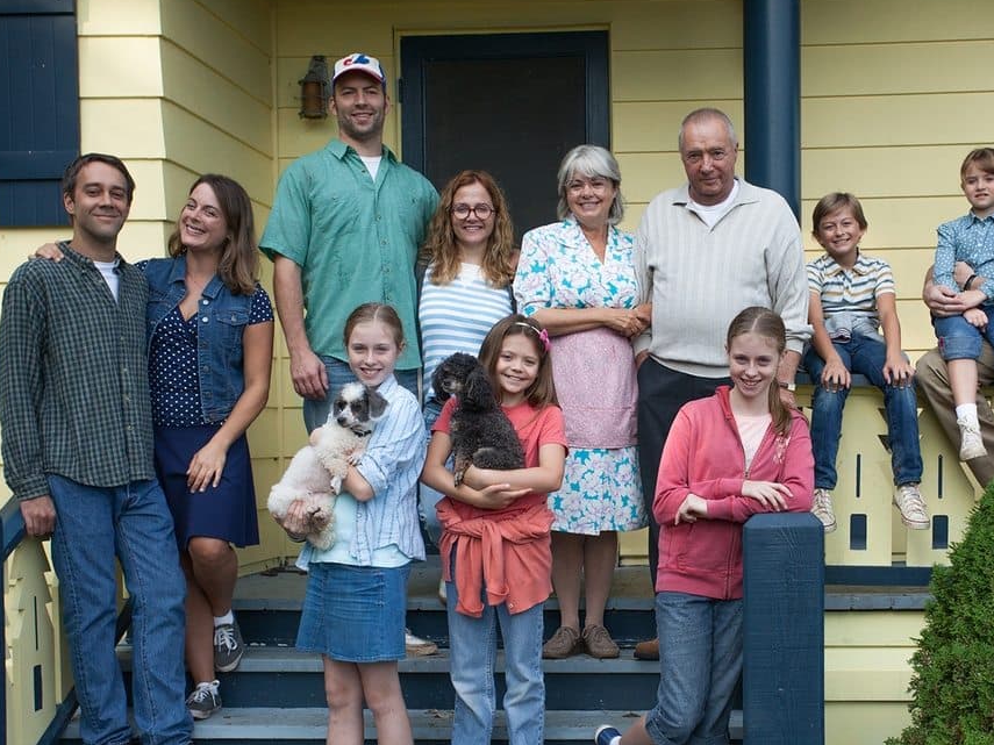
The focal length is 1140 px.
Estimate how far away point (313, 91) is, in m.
5.930
